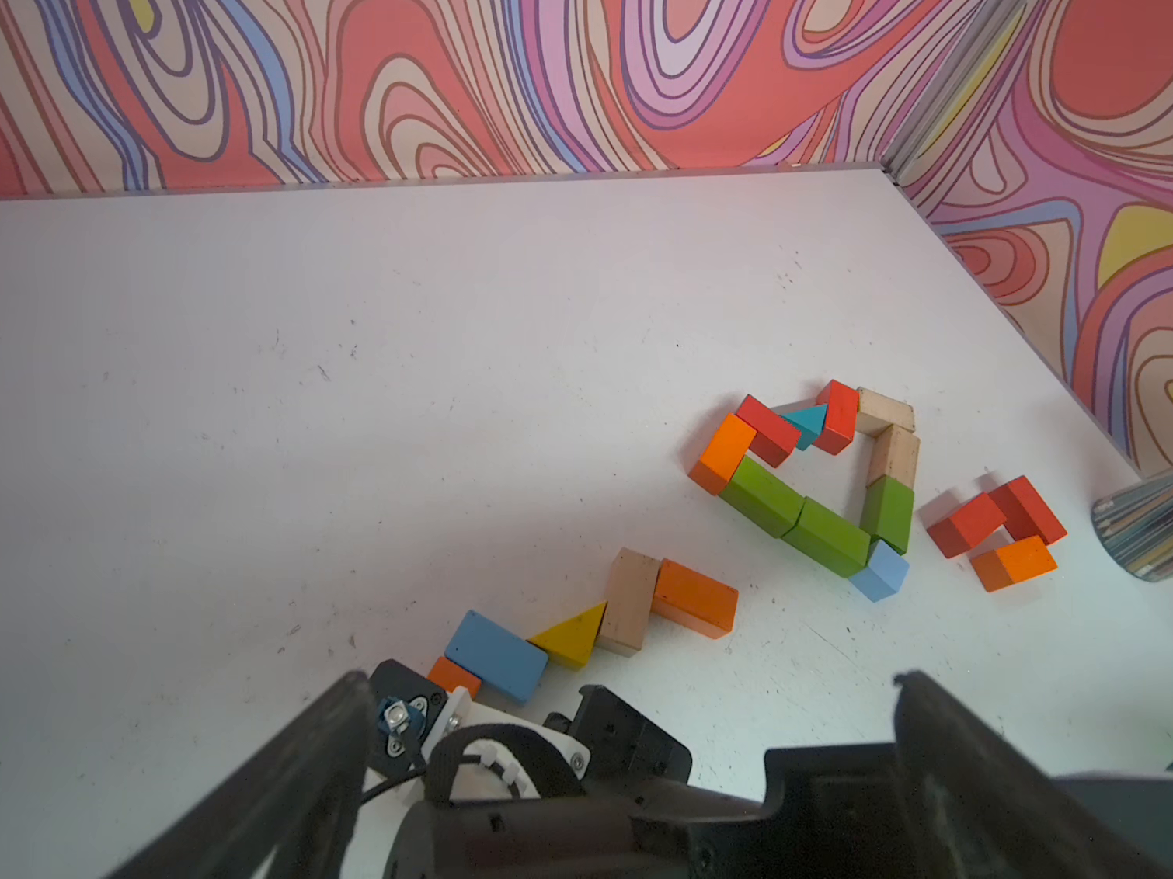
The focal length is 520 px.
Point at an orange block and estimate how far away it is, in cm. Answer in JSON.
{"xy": [694, 599], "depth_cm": 36.8}
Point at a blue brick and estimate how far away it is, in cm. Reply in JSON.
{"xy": [507, 663], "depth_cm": 32.0}
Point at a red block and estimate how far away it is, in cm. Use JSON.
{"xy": [1030, 518], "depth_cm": 48.8}
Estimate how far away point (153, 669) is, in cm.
30.2
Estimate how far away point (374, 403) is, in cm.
41.7
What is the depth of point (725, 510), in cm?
44.5
